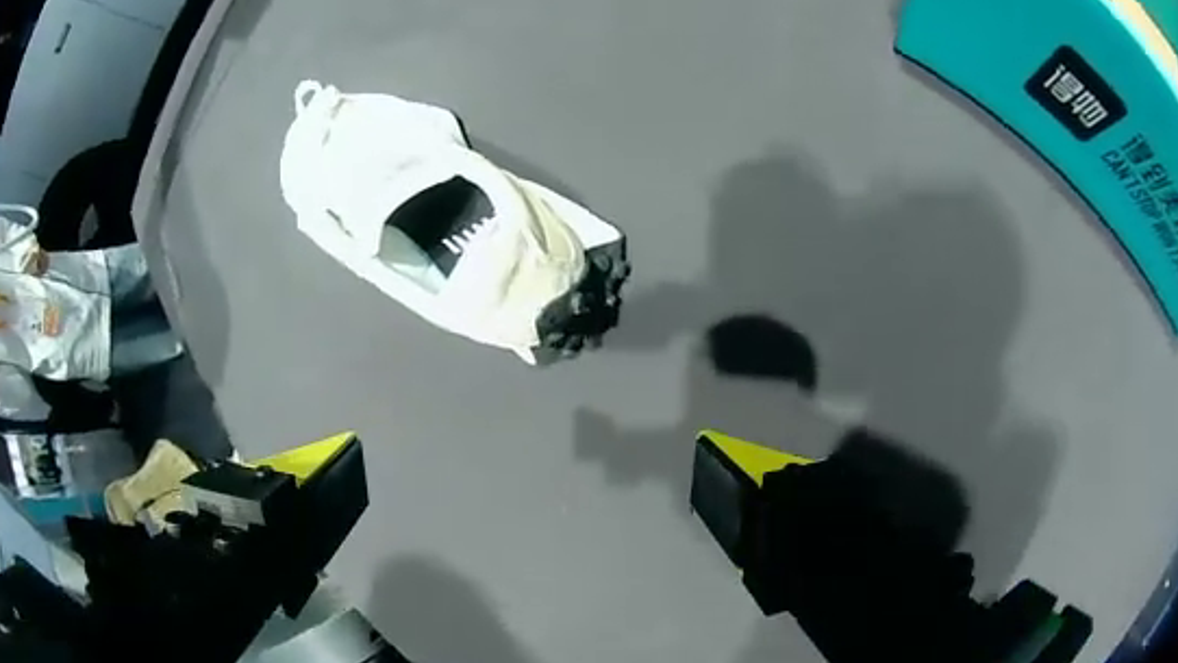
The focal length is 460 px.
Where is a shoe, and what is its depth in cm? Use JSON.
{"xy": [479, 248], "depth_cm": 17.2}
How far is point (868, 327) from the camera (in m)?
0.20
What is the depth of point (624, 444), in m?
0.25
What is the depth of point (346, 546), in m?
0.34
